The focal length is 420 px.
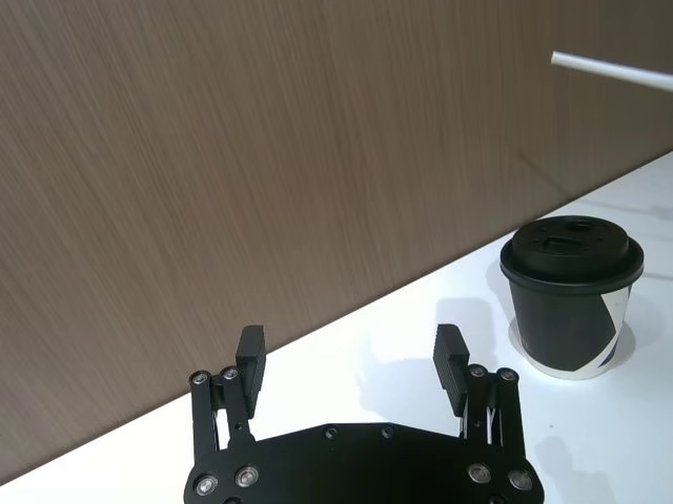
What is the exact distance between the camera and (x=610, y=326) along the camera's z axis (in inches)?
10.97

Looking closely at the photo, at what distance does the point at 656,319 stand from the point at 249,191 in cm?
36.3

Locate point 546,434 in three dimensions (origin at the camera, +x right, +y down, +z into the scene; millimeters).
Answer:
(142, 121, 276)

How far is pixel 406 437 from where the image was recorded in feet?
0.432

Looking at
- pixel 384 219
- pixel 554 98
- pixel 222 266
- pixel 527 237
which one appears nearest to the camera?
pixel 527 237

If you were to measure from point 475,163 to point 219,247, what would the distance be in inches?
11.96

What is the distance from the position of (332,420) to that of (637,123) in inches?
23.40

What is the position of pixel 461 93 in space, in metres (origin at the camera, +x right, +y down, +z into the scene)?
(0.134, -0.172, 0.440)

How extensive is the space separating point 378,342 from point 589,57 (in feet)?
1.430

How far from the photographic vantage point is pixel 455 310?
0.418 meters

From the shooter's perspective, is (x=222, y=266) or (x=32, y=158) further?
(x=222, y=266)

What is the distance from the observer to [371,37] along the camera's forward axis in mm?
378

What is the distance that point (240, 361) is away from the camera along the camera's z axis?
6.42 inches

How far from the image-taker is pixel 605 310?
0.882ft

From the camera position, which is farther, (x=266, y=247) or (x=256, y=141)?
(x=266, y=247)

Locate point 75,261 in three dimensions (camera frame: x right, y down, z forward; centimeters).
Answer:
(-21.0, 0.6, 33.1)

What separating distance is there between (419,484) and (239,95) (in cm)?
31.9

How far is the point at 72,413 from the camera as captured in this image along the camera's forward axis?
36.8cm

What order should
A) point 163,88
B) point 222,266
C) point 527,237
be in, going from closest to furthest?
point 527,237 < point 163,88 < point 222,266

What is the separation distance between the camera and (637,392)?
11.24 inches

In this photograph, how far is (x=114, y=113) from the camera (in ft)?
1.016

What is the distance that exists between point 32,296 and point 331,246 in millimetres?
263
